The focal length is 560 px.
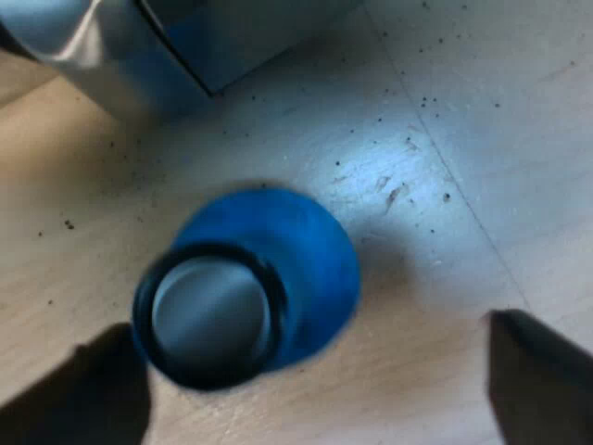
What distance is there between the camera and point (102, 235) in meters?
0.15

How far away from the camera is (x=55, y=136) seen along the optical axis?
0.15m

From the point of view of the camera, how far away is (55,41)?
0.10 metres

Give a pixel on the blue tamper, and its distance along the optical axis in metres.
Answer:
(250, 287), 0.088 metres

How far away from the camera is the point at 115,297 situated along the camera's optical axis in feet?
0.52

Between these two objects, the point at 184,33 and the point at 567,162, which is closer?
the point at 184,33

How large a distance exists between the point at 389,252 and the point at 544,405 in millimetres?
73

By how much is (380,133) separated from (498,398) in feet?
0.25

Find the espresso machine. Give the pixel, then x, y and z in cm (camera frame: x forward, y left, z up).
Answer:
(120, 47), at (9.7, 3.1, 3.2)

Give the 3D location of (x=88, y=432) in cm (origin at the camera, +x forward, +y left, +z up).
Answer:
(8.0, 3.1, -2.8)

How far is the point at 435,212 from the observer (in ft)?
0.52

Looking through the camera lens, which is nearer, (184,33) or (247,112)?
(184,33)

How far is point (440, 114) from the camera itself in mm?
154

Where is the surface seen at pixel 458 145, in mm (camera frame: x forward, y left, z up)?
(156, -43, 25)

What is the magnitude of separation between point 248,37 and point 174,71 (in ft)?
0.06

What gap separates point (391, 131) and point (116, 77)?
0.08 m

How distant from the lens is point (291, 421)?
0.17 metres

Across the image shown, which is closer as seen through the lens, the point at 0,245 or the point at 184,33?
the point at 184,33

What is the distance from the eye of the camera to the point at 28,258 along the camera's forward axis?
15.4 cm
